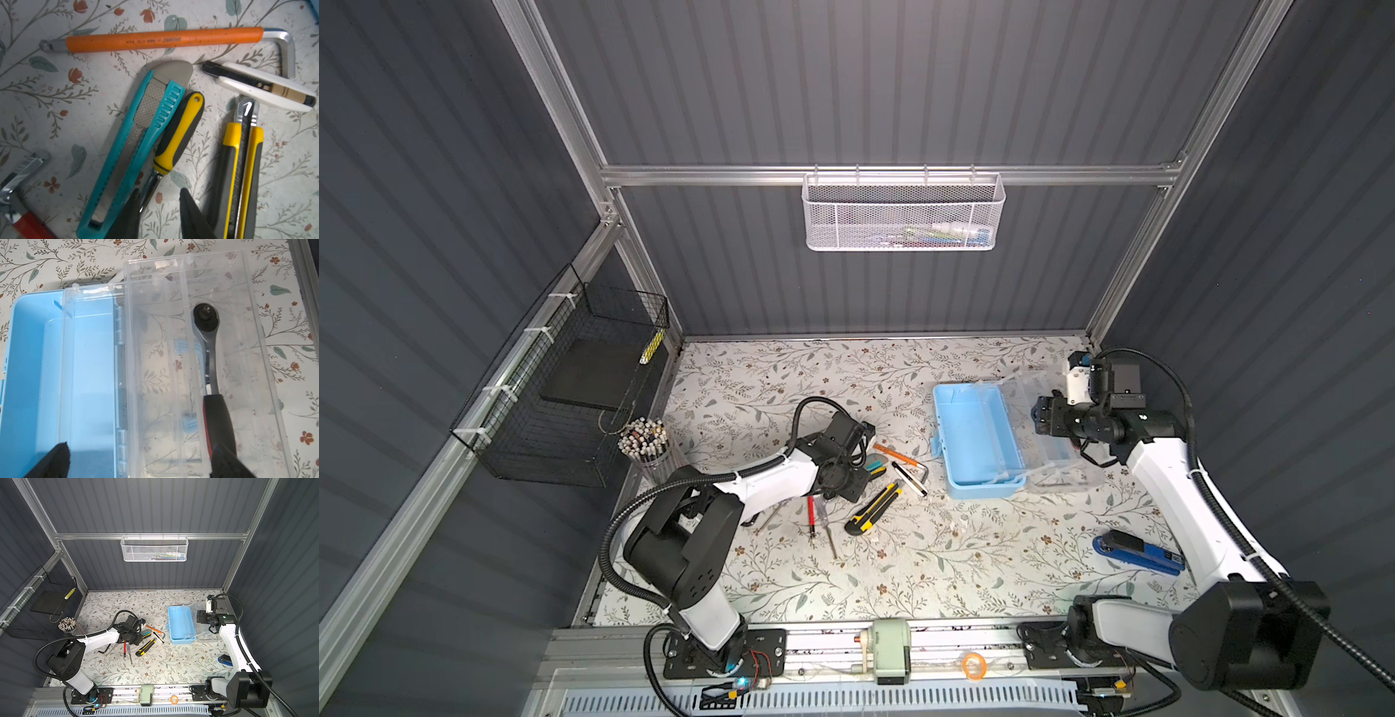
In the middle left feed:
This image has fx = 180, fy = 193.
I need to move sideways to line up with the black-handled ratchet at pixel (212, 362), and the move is 6.8 cm to the right.
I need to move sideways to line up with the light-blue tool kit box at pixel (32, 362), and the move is 16.9 cm to the left.
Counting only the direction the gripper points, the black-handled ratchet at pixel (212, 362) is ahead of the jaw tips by 8.1 cm.
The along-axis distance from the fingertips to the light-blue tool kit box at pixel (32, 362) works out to 19.1 cm.
